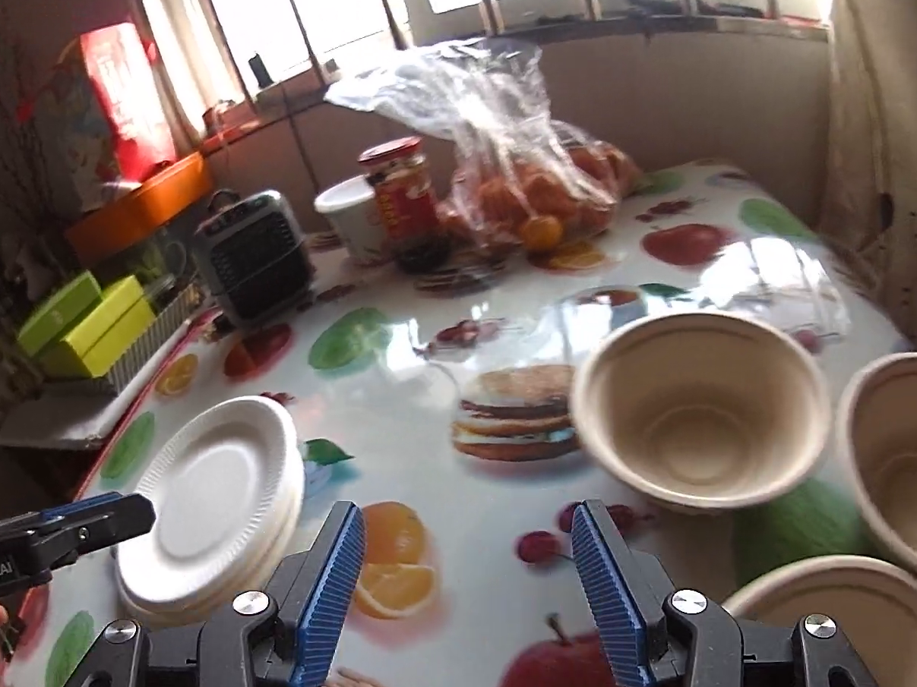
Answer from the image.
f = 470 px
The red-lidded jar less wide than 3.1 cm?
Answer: Nope.
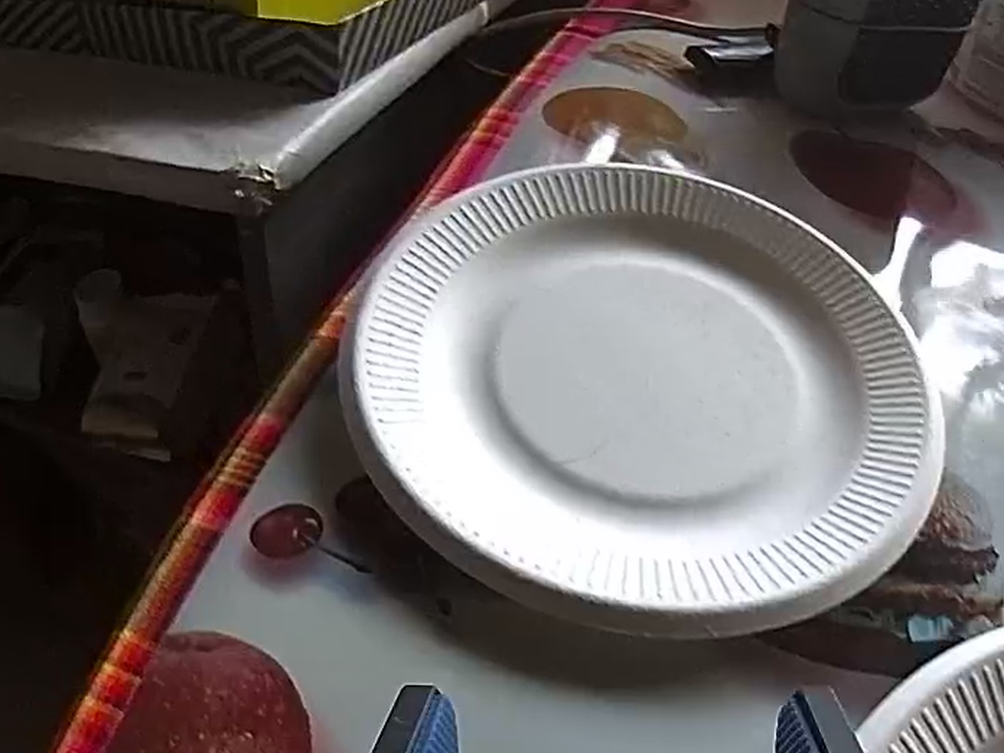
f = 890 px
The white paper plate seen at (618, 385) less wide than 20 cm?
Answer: Yep.
